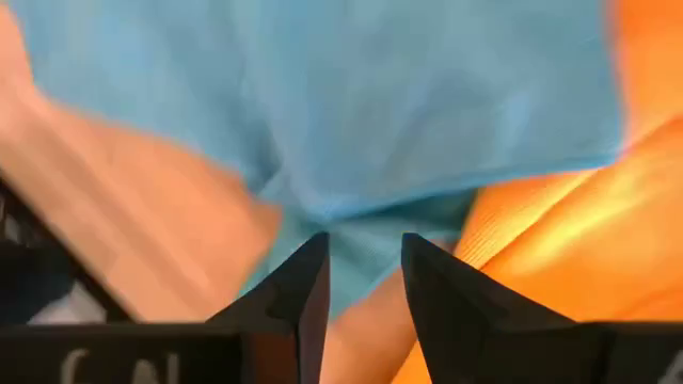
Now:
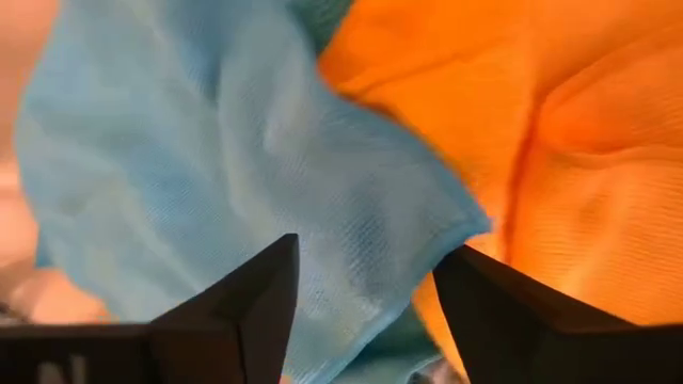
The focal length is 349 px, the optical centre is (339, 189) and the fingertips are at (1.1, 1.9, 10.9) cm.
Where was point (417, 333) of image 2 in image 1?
[455, 212]
